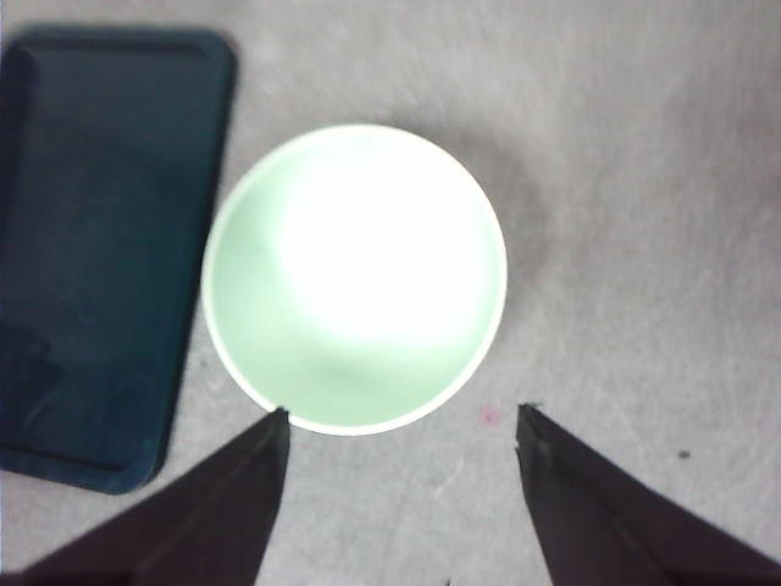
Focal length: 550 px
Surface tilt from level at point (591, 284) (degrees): 0 deg
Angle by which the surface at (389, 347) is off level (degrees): 33 deg
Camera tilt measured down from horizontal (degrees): 78 deg
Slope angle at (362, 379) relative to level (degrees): 58 deg
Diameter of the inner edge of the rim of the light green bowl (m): 0.129 meters
